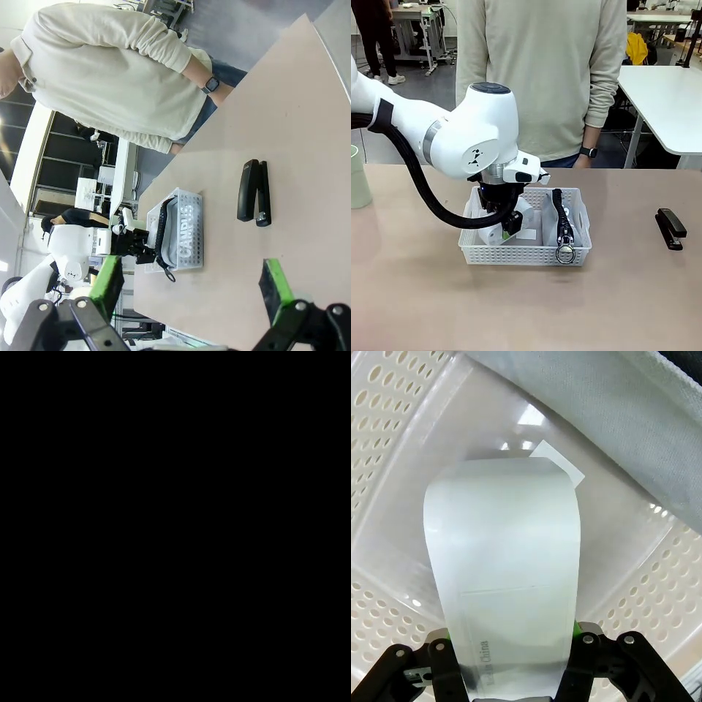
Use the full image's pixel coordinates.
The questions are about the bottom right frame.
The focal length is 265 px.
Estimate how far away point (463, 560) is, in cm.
7.5
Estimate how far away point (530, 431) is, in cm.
15.2
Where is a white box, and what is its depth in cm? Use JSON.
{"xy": [502, 570], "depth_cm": 7.6}
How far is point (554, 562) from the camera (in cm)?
7.6
